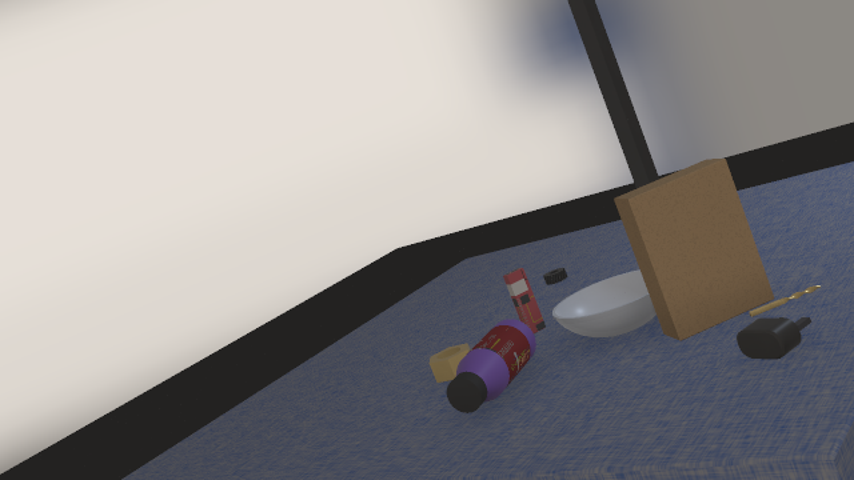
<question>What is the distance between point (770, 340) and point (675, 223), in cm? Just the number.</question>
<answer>13.7</answer>
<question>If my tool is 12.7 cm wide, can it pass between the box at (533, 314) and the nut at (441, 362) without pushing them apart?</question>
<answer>no</answer>
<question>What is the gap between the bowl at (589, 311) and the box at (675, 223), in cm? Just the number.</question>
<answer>1.6</answer>
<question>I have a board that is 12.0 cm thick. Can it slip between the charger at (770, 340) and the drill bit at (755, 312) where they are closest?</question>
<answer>no</answer>
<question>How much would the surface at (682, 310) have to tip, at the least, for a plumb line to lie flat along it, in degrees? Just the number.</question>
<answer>0</answer>
